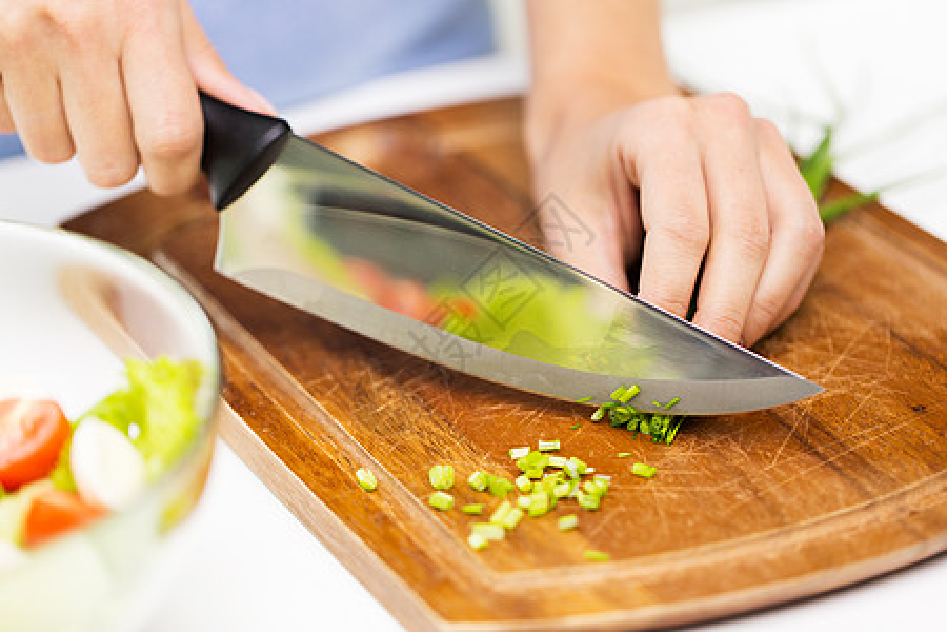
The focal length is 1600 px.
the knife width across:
50 mm
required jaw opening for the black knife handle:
26 mm
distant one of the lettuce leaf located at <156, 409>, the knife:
The knife
